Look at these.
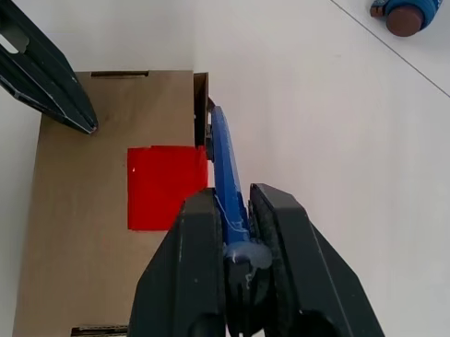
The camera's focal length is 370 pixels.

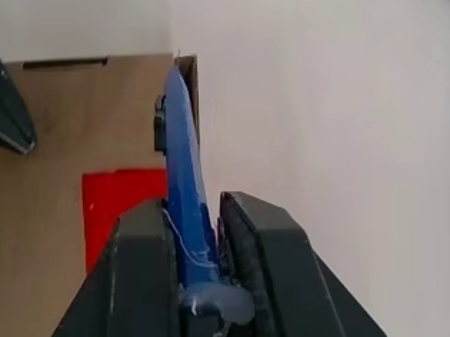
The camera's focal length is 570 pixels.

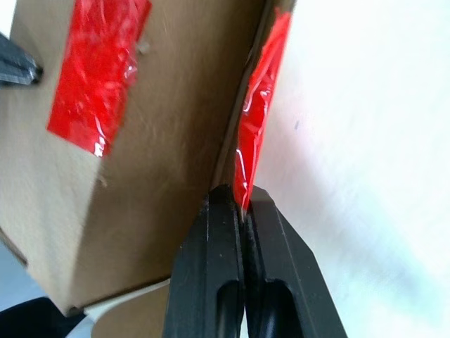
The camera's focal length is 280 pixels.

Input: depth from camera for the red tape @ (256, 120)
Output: 6.9 cm
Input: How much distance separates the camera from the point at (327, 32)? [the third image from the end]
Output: 31.0 cm
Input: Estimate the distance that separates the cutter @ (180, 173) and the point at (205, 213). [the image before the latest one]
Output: 1.1 cm
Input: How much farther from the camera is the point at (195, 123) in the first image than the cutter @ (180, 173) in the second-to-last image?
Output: 11.7 cm
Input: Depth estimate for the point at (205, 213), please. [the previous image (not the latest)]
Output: 9.0 cm
